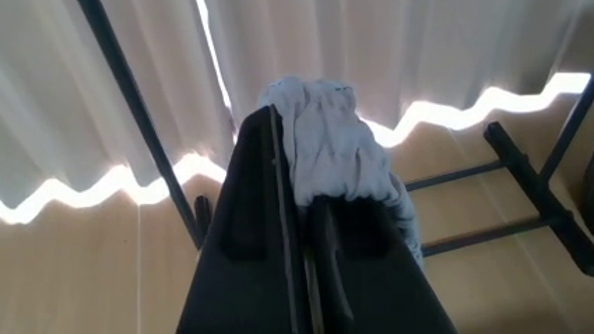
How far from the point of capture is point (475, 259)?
3.238 feet

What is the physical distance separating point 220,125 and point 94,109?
0.293 m

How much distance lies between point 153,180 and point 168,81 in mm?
292

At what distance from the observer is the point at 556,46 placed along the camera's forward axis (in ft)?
3.752

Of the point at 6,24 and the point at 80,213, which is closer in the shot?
the point at 6,24

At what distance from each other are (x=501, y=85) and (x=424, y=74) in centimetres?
22.9

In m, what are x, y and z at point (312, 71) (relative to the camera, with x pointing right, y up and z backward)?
(0.033, 0.217, -1.031)

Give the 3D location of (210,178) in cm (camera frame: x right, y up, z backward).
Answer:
(-22.9, -2.9, -118.0)

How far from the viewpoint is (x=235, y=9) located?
2.859 feet

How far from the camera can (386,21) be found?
3.230ft

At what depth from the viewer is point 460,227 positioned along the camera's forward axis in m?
1.030

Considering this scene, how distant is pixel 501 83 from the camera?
3.940 feet

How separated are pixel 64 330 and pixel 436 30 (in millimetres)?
1046

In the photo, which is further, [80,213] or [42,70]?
[80,213]

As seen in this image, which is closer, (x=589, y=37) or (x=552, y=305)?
(x=552, y=305)

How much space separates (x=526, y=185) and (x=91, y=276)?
39.34 inches

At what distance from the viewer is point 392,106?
1166mm

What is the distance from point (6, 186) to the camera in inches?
42.87

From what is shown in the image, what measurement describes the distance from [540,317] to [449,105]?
534 mm

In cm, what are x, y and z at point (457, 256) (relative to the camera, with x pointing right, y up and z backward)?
(33.1, -18.5, -99.4)

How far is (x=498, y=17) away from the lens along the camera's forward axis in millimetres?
1033
